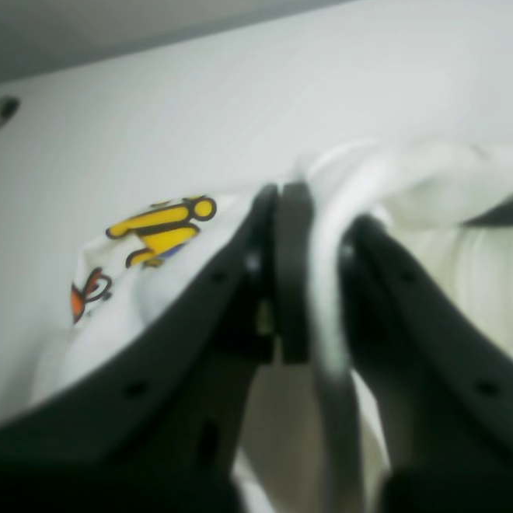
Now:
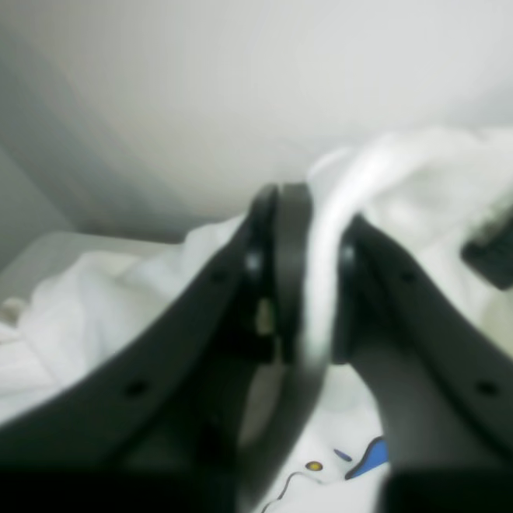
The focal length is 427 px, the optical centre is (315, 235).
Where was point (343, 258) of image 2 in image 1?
moved
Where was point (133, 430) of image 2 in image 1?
on the gripper
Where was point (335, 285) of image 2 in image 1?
moved
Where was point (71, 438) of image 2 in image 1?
on the gripper
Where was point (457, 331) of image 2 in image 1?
on the gripper
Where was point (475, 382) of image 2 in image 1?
on the gripper
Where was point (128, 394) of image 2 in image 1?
on the gripper
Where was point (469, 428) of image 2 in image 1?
on the gripper
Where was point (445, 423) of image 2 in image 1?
on the gripper
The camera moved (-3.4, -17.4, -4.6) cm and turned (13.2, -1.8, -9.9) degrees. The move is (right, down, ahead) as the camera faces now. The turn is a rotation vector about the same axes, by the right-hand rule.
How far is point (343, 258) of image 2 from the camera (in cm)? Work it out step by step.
In image 1: it moved, so can't triangulate
Depth by eye ≈ 9.8 cm
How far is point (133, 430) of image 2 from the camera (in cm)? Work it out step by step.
In image 1: it moves with the camera, so can't triangulate
Depth by eye ≈ 5.1 cm
